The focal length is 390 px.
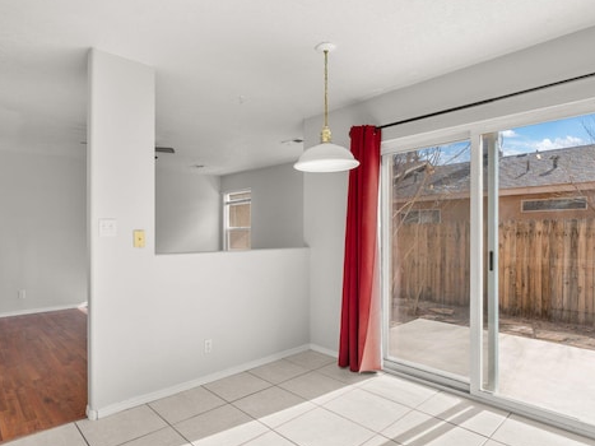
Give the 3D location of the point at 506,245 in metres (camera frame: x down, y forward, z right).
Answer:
(0.17, 3.09, 1.57)

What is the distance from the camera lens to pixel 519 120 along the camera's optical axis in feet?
9.79

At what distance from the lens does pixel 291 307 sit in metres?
4.08

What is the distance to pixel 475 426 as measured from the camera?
2724 mm

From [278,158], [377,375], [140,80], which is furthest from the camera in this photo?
[278,158]

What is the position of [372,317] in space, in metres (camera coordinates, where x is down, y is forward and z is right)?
(0.87, 3.61, 0.67)

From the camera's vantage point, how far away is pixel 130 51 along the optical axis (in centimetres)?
269

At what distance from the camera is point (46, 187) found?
5934mm

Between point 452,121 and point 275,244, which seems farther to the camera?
point 275,244

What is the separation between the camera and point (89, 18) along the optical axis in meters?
2.26

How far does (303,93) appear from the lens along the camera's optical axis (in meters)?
3.68

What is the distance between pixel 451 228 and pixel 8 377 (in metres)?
4.16

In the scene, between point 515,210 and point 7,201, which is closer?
point 515,210

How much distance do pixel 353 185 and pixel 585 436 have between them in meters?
2.41

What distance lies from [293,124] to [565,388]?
140 inches

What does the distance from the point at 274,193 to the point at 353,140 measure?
13.7ft

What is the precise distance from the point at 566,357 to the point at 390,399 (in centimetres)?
125

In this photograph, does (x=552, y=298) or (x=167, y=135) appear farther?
(x=167, y=135)

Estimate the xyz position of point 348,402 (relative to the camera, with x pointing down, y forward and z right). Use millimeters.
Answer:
(1391, 3011, 384)

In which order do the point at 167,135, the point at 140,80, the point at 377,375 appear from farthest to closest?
the point at 167,135 > the point at 377,375 > the point at 140,80

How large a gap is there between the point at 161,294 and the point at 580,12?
10.9ft

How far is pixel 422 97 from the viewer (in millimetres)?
3457

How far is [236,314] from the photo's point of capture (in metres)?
3.55
